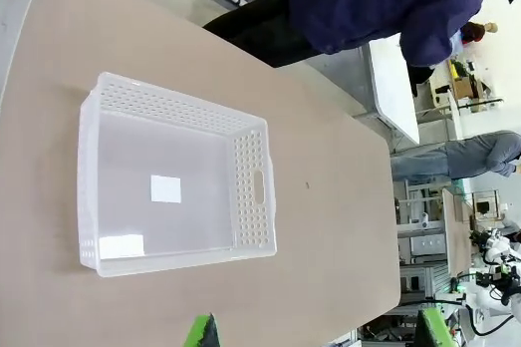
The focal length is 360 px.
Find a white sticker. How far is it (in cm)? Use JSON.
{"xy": [164, 187], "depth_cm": 46.6}
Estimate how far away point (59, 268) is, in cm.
32.7
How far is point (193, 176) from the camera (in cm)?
51.1
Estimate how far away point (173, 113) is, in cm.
45.5
